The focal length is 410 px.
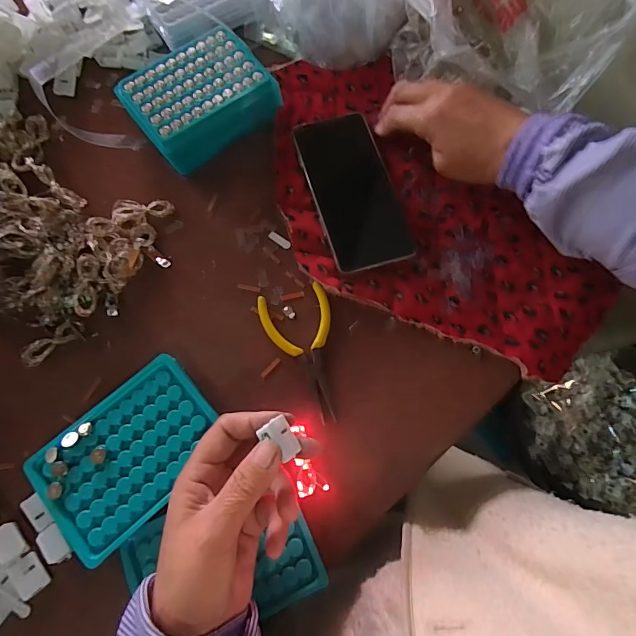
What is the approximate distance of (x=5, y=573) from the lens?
0.991 ft

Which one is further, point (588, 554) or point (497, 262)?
point (497, 262)

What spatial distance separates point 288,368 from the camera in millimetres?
355

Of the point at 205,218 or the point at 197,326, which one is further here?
the point at 205,218

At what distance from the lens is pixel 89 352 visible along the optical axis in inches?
14.03

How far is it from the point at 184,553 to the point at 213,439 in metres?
0.068

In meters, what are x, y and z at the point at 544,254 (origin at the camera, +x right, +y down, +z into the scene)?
(0.215, -0.060, 0.387)

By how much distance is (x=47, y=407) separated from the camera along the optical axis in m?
0.343

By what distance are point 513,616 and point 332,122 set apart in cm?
41.6

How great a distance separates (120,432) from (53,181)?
0.249m

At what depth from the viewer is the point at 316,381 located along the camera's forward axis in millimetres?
349

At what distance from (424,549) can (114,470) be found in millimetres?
238

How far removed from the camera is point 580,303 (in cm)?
36.9

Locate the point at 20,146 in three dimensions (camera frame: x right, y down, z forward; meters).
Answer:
(-0.299, -0.173, 0.410)

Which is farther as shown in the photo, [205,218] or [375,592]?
[205,218]

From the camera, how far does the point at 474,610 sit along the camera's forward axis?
227 millimetres

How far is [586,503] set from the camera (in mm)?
855

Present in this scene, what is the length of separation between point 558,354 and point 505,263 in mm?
94

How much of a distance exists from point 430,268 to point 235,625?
1.018ft

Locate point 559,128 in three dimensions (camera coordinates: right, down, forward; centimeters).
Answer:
(18.1, -14.1, 30.5)

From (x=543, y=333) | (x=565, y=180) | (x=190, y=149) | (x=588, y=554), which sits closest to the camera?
(x=588, y=554)

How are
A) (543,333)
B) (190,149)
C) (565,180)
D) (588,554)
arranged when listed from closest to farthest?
(588,554) < (565,180) < (543,333) < (190,149)

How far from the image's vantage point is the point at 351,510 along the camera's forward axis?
1.084 feet
